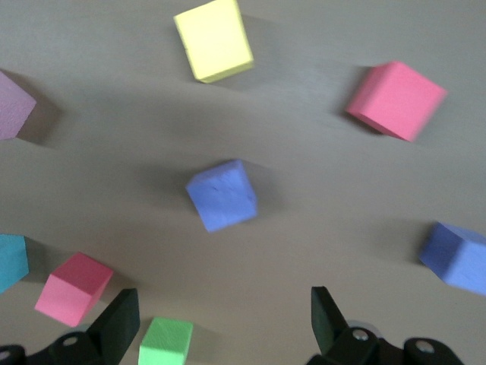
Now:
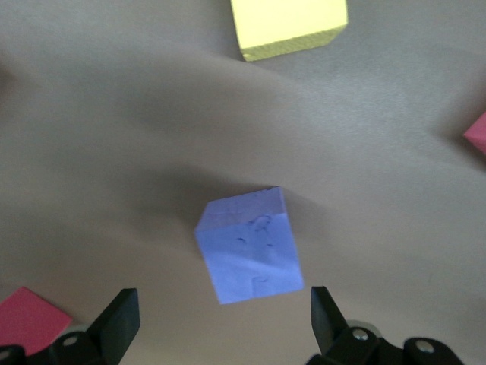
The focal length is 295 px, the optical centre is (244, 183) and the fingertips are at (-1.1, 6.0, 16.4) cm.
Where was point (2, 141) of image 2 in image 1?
[59, 153]
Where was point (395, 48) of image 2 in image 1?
[294, 63]
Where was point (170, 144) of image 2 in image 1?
[166, 141]
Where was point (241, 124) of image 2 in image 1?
[209, 122]
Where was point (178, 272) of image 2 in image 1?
[181, 227]
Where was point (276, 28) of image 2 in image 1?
[214, 66]
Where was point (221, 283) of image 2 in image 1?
[206, 218]
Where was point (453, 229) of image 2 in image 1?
[353, 171]
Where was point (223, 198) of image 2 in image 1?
[204, 171]
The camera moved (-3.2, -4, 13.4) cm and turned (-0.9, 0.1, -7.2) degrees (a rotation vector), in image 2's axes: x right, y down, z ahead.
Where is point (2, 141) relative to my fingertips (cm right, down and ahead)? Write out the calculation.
Same point in image 1: (59, 153)
Lens distortion: small
With the camera's turn undone = (59, 153) rotated by (0.9, -0.1, 7.2) degrees = (63, 125)
Parallax in x = 63 - 2 = 61 px
Pixels from centre = 63 - 244 = -181 px
Depth = (focal length * move right - pixels from centre * move ahead) / parallax = (295 * (-3.2) - (-181) * 13.4) / 61 = (-944 - (-2425.4)) / 61 = 1481.4 / 61 = 24.3 cm
Right of the camera: about -20.2 cm
Down from the camera: about -3.5 cm
From the fingertips = (right, down, depth) - fingertips = (-20.2, -3.5, 24.3) - (-1.1, 6.0, 16.4) = (-19.1, -9.5, 7.9) cm
Is that point where the fingertips would close? no
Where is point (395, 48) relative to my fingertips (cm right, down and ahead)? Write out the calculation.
Same point in image 1: (294, 63)
Lens distortion: small
With the camera's turn undone = (294, 63) rotated by (0.9, -0.1, 7.2) degrees = (309, 65)
Parallax in x = 309 - 395 = -86 px
Pixels from centre = 309 - 244 = 65 px
Depth = (focal length * move right - pixels from centre * move ahead) / parallax = (295 * (-3.2) - 65 * 13.4) / (-86) = (-944 - 871) / (-86) = -1815 / (-86) = 21.1 cm
Right of the camera: about 10.9 cm
Down from the camera: about -9.9 cm
From the fingertips = (right, down, depth) - fingertips = (10.9, -9.9, 21.1) - (-1.1, 6.0, 16.4) = (12.0, -15.9, 4.7) cm
Is that point where the fingertips would close? no
